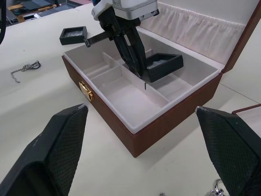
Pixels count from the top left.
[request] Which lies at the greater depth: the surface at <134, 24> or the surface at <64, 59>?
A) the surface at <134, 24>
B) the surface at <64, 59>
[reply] B
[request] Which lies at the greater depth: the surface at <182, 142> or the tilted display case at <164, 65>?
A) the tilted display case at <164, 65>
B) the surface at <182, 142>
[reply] A
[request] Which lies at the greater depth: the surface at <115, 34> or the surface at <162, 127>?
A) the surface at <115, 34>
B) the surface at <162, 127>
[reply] A
